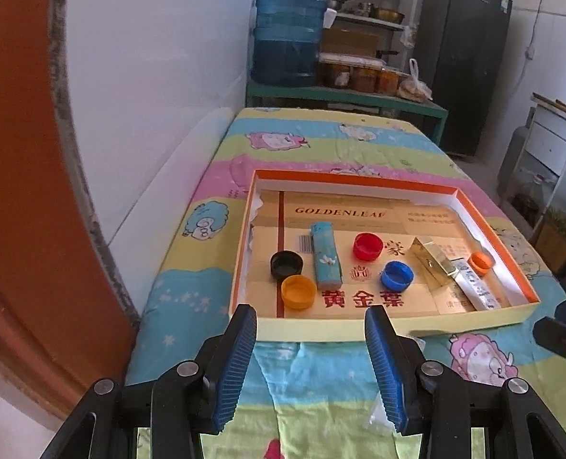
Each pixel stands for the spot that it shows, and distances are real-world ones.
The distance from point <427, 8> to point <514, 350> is 2.387 m.
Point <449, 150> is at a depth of 2.026 m.
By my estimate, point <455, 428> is 0.047 m from the camera.
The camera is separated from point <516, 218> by 1.238 m.
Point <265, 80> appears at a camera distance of 1.006 m.
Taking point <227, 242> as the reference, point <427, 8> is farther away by 1.246 m.
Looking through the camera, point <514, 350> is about 0.200 m away.
